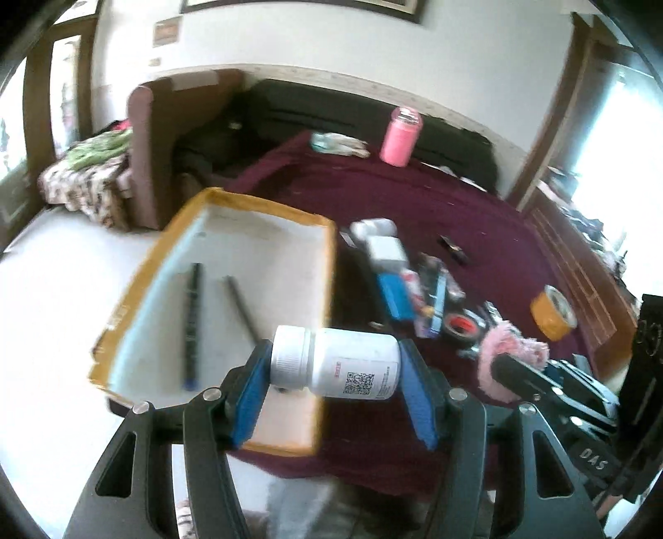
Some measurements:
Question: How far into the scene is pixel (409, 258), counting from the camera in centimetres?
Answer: The depth is 39.4 cm.

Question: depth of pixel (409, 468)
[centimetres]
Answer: Roughly 18.4 cm.

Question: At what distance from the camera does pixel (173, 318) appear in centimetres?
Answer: Maybe 21.7 cm.

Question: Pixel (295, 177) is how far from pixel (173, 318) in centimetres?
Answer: I get 38.3 cm.

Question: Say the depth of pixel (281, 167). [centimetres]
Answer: It's roughly 48.6 cm from the lens.

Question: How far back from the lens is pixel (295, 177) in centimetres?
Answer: 49.4 cm, roughly.

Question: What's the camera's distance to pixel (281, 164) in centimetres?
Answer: Roughly 49.5 cm.

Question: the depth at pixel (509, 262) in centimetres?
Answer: That's 48.8 cm.

